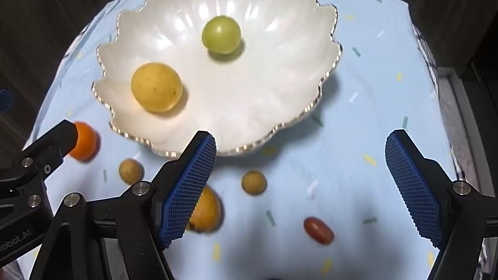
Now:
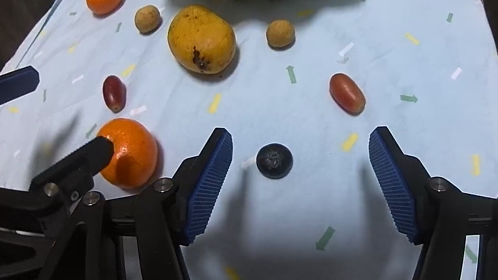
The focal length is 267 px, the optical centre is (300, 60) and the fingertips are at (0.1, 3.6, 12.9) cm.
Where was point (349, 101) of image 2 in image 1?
[321, 238]
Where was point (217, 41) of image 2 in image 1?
[206, 214]
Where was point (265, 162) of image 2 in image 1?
out of view
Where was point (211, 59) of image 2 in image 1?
[204, 227]
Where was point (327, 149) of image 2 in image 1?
[310, 274]
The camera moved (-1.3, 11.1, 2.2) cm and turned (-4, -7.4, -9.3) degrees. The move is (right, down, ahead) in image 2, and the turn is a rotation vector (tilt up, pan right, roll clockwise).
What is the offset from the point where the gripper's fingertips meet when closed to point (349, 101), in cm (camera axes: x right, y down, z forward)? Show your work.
In image 1: (321, 238)
Lens distortion: too large to triangulate
Depth by eye ~ 17.2 cm
Right of the camera = (x - centre x) * depth / focal length = (349 - 300) * 17.2 / 267 = 3.2 cm
Down from the camera = (y - centre y) * depth / focal length = (101 - 60) * 17.2 / 267 = 2.6 cm
From the fingertips = (right, down, depth) - fingertips = (3.2, 2.6, 17.2) - (0.1, 3.6, 12.9) = (3.1, -1.0, 4.3) cm
Would the fingertips close on that exact spot? no
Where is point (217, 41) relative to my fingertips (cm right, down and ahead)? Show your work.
In image 1: (206, 214)
Lens distortion: too large to triangulate
Depth by eye ~ 17.6 cm
Right of the camera = (x - centre x) * depth / focal length = (217 - 300) * 17.6 / 267 = -5.5 cm
Down from the camera = (y - centre y) * depth / focal length = (41 - 60) * 17.6 / 267 = -1.3 cm
From the fingertips = (right, down, depth) - fingertips = (-5.5, -1.3, 17.6) - (0.1, 3.6, 12.9) = (-5.6, -4.9, 4.7) cm
Would the fingertips close on that exact spot? no
